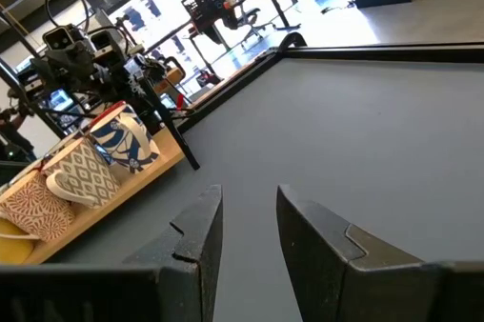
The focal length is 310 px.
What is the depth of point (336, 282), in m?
0.06
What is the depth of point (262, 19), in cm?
297.2
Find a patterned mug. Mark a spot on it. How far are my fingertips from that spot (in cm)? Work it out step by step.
Where the fingertips would meet: pixel (259, 205), depth: about 10.9 cm
Patterned mug: pixel (29, 206), depth: about 50.5 cm
Forward = object depth - fingertip depth = 50.5 - 10.9 = 39.6 cm
Right of the fingertips: about -33.9 cm
Down from the fingertips: about 6.9 cm
Distance = sqrt(forward^2 + right^2 + down^2) = sqrt(39.6^2 + (-33.9)^2 + 6.9^2) = 52.6 cm
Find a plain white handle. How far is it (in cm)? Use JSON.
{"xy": [126, 120], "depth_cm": 48.6}
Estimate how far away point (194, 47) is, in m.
2.87
